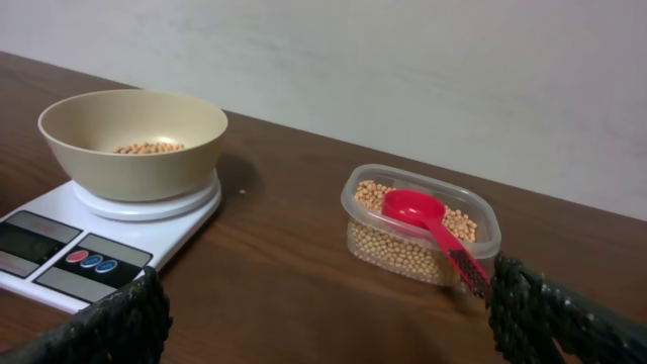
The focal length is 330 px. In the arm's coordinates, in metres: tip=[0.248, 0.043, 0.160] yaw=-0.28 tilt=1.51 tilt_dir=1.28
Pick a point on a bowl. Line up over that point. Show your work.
Bowl: pixel (132, 172)
Spot straight below the gripper: below the picture
Error right in the picture ≈ -0.148 m
Error up in the picture ≈ 0.179 m
Picture right, in the arm's axes = (cos(yaw), sin(yaw)) = (cos(-0.28), sin(-0.28)) = (0.961, -0.276)
Picture up, in the arm's axes = (-sin(yaw), cos(yaw)) = (0.276, 0.961)
Move = error right * picture right + error up * picture up = -0.148 * (0.961, -0.276) + 0.179 * (0.276, 0.961) = (-0.093, 0.213) m
Target = tip + move = (0.248, 0.043) + (-0.093, 0.213) = (0.155, 0.256) m
Distance to move = sqrt((-0.093)^2 + 0.213^2) = 0.232 m
Lined up to begin with (within 0.02 m)? 0.232 >= 0.02, so no
